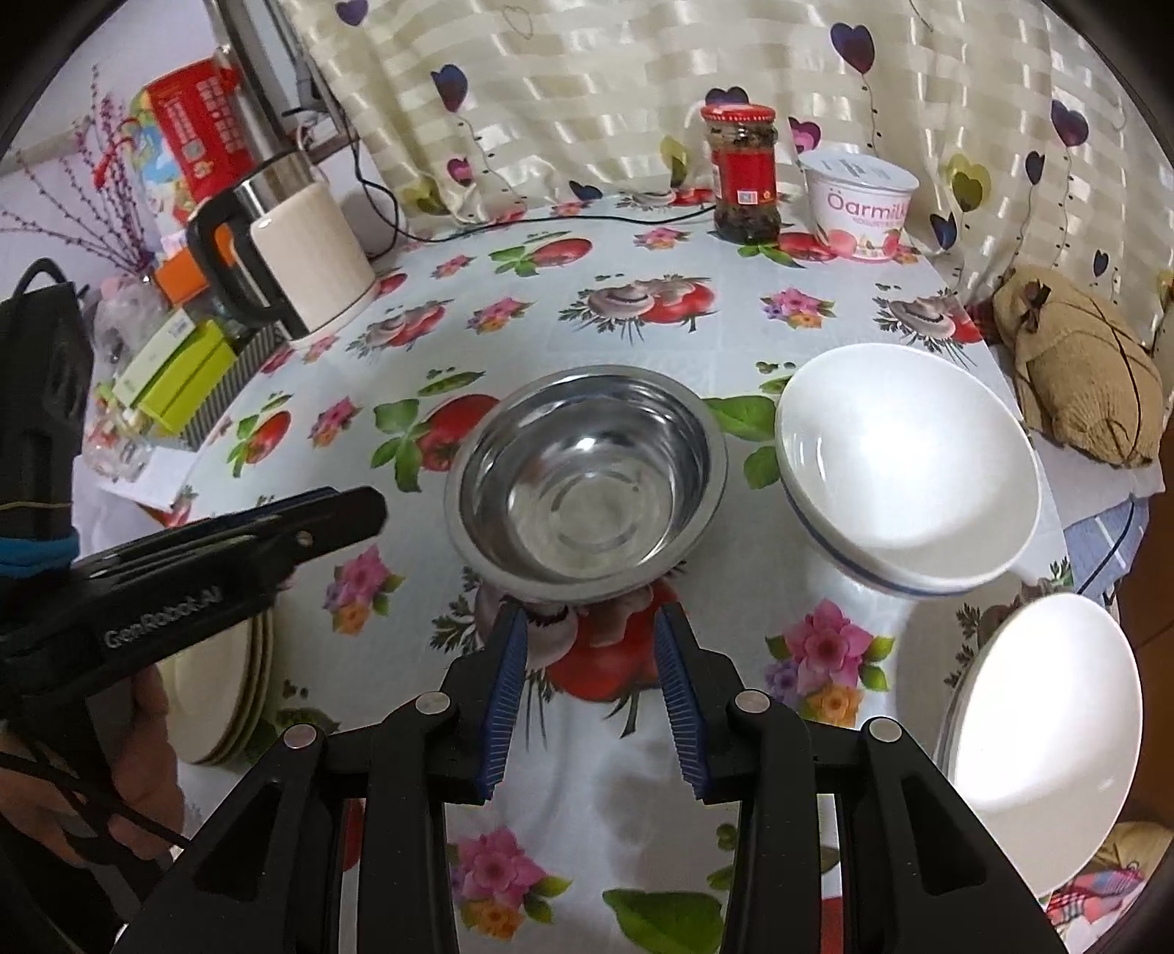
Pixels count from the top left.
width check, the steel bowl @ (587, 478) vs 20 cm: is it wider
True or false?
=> False.
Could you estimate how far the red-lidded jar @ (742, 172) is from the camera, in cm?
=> 29.1 cm.
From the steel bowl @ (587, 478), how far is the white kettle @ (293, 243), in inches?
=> 17.1 in.
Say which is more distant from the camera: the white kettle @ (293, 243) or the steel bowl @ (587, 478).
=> The white kettle.
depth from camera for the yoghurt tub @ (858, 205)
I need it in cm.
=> 26.3 cm.
